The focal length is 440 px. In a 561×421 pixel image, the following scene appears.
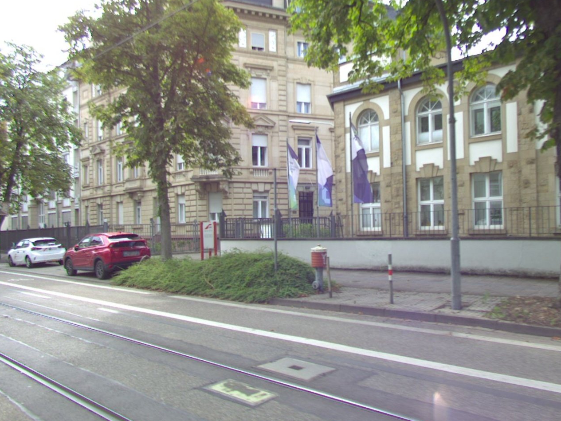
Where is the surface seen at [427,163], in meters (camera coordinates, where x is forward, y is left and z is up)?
(19.00, -6.45, 1.99)

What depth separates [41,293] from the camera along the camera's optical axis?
13208 mm

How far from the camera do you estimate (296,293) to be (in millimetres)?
9997

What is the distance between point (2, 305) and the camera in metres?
10.6

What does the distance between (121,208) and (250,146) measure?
14.4 metres

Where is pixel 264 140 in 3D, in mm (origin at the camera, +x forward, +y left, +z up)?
(30880, 1083, 4667)

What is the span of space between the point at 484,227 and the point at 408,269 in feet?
21.0

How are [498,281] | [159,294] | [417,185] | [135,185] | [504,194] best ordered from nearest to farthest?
[498,281] < [159,294] < [504,194] < [417,185] < [135,185]

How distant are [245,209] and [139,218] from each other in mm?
11295

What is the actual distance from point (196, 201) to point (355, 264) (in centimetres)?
1821

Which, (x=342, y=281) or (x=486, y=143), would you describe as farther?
(x=486, y=143)

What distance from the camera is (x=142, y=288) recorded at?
1354 cm

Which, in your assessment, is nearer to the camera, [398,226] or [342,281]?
[342,281]

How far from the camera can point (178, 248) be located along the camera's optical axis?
3194cm

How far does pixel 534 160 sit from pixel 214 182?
61.8 feet

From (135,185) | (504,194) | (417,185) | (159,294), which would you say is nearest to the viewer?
(159,294)

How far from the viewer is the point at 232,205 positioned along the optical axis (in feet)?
97.7

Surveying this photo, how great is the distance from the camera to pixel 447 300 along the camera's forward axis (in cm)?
838

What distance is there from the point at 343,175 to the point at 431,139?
15.3ft

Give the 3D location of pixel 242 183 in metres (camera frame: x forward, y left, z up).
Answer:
(30.01, 2.48, 1.74)

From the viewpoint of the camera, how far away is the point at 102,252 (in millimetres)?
16149

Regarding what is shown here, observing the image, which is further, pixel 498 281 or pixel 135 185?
pixel 135 185

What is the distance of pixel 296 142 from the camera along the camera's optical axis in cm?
3153
